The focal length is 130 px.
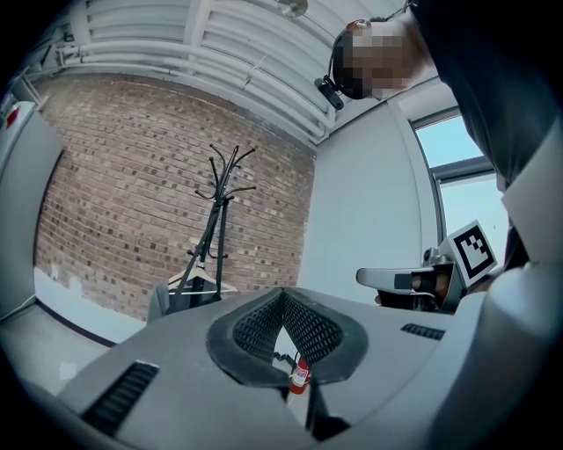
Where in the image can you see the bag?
[188,299]

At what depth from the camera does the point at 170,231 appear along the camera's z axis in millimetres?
793

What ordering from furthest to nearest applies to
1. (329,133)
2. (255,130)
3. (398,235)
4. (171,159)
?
(329,133), (255,130), (171,159), (398,235)

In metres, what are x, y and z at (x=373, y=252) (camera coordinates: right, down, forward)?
(0.672, 0.214, 0.843)

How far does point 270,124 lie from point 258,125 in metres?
0.176

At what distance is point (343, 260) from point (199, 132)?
167.5 centimetres

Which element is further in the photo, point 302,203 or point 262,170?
point 302,203

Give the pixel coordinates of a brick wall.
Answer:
(114, 176)

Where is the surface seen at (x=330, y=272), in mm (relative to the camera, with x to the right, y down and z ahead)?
(431, 435, 1086)

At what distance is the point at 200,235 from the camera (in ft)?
2.976

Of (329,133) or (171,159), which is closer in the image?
(171,159)

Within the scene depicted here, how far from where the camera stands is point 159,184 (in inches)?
30.01

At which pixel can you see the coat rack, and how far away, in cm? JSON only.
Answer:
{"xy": [220, 190], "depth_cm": 72.1}

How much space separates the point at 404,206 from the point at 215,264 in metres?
1.454

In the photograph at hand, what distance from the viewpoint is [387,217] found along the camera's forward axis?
81.8 cm

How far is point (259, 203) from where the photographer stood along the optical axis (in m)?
1.187

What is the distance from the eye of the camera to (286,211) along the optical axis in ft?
4.387

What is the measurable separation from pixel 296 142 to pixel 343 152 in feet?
1.921

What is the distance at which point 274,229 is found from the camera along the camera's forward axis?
1245 mm

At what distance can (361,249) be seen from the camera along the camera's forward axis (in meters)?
0.925
